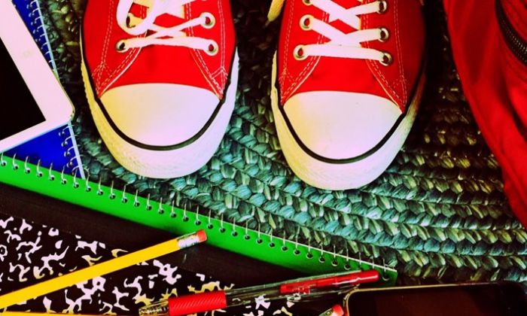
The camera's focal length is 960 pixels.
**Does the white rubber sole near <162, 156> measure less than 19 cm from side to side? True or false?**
True.

